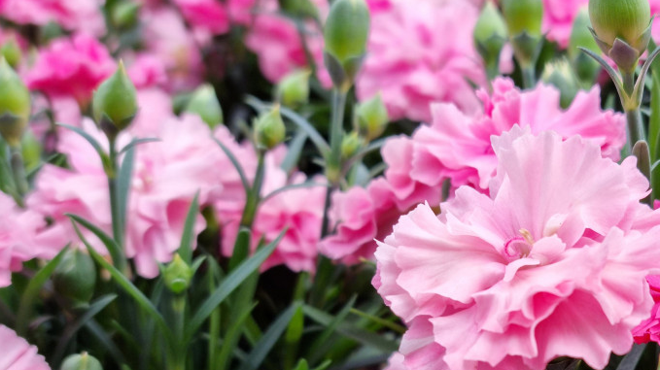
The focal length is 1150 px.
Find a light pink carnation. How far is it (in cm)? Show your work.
Position in the image: (524, 266)
Edge pixels: (401, 346), (646, 191)
Span in the image = sqrt((646 - 401)**2 + (346 - 191)**2) = 290 px
Physical span ~ 4.8 cm
Depth = focal length * physical span / span in the image = 1150 * 4.8 / 290 = 19.0 cm
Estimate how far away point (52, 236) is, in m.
0.273
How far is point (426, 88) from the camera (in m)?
0.345
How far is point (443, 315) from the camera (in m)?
0.192
